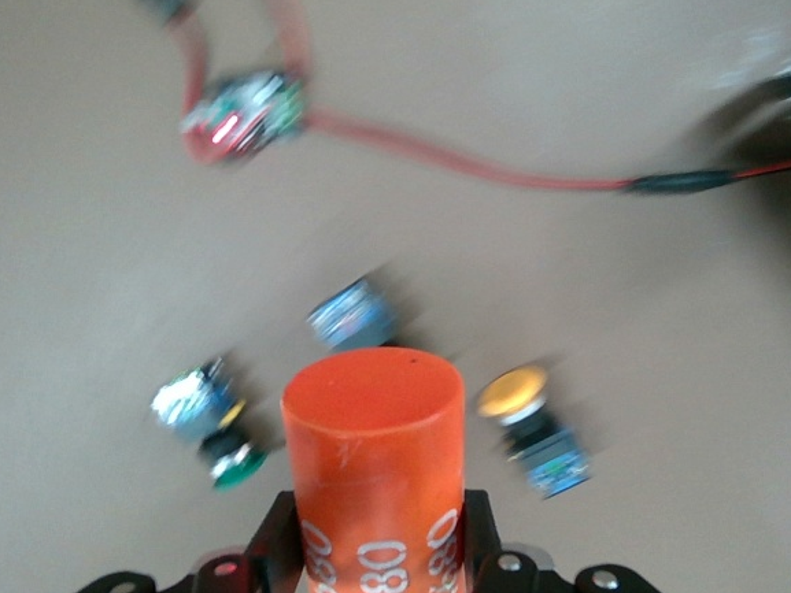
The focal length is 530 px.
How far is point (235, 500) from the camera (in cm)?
39.0
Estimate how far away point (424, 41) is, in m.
0.292
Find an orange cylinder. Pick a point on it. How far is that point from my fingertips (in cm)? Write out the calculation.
Where the fingertips would meet: at (383, 518), depth ≈ 16.4 cm
Orange cylinder: at (374, 415), depth ≈ 11.6 cm
Forward = object depth − fingertip depth = 11.6 − 16.4 = -4.8 cm
Right of the fingertips ≈ 0.1 cm
Down from the fingertips ≈ -4.1 cm
Distance = √(forward² + right² + down²) = √((-4.8)² + 0.1² + (-4.1)²) = 6.3 cm
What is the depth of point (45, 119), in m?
0.318
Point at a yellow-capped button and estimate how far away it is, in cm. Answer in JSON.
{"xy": [517, 388], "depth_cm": 32.2}
